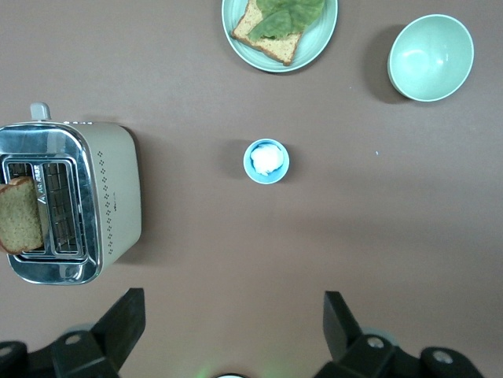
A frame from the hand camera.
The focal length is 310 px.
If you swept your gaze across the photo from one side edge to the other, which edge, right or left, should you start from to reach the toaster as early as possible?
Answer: left
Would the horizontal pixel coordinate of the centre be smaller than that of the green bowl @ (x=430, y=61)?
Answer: yes
